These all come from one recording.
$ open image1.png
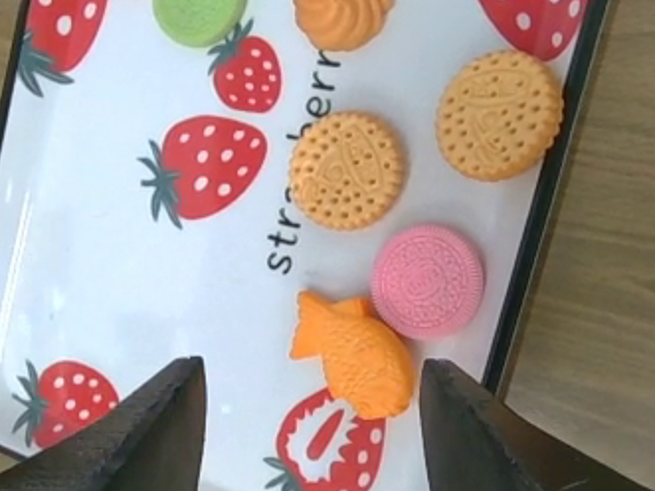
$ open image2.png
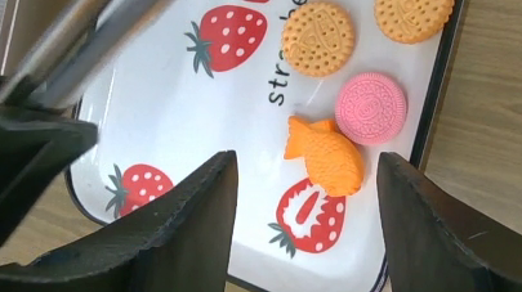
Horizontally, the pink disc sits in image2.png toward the right.
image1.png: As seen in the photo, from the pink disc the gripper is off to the left.
